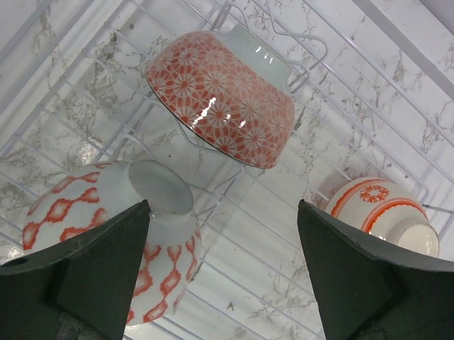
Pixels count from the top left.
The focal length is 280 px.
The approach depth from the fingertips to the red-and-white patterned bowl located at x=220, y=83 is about 5.3 cm.
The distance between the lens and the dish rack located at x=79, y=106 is 25.2 cm.
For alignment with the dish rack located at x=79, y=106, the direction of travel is left.
